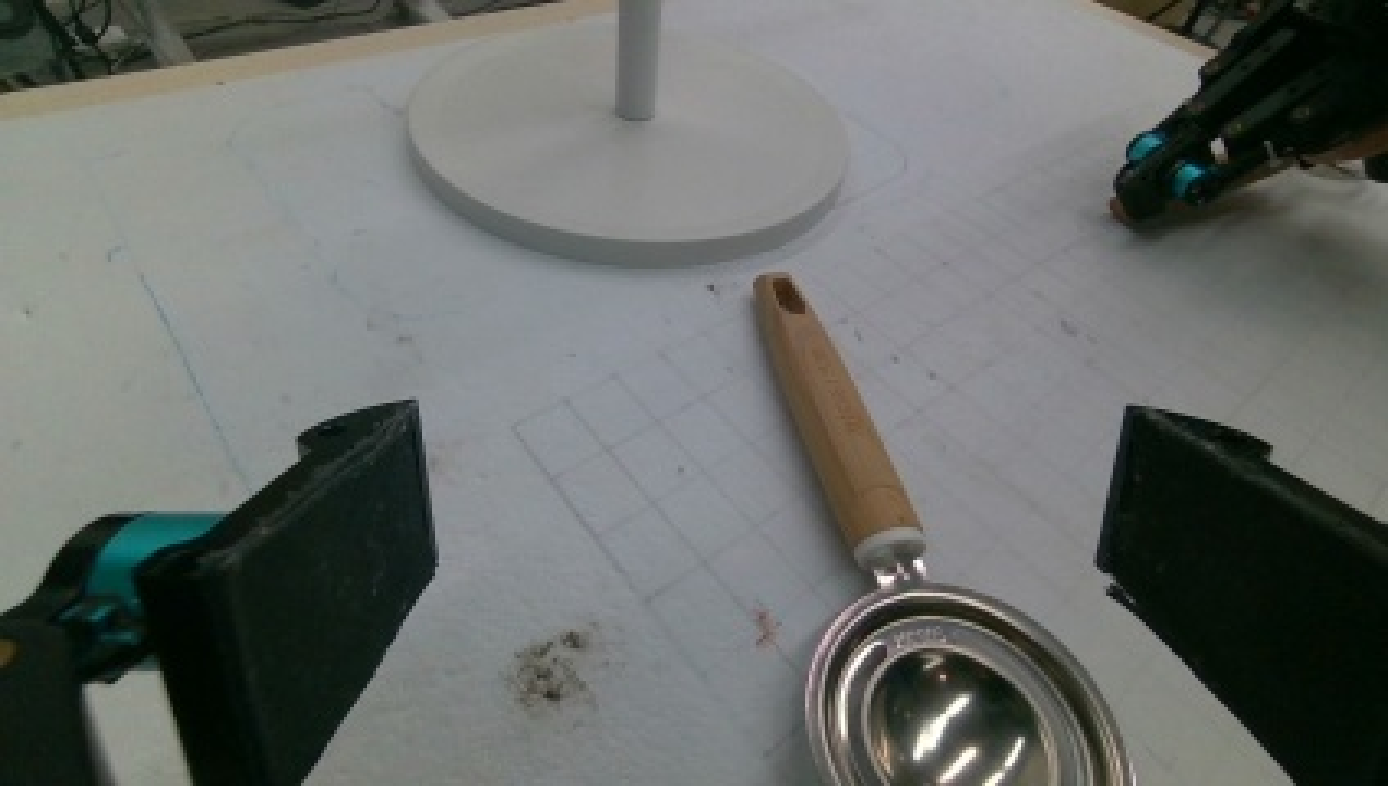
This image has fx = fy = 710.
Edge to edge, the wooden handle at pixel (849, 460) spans 0.021 m.
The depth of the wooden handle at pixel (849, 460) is 0.205 m.
